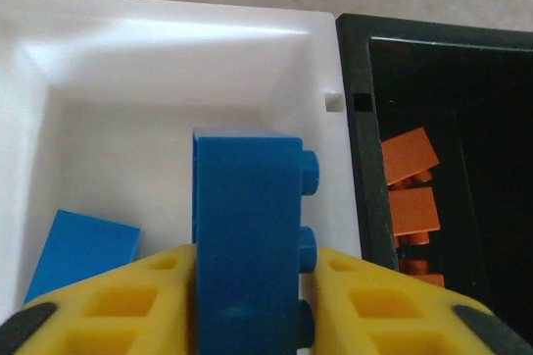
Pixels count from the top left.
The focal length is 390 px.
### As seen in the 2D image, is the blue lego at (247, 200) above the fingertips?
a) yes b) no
a

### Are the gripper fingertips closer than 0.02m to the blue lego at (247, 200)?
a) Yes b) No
b

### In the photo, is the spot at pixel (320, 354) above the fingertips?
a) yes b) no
b

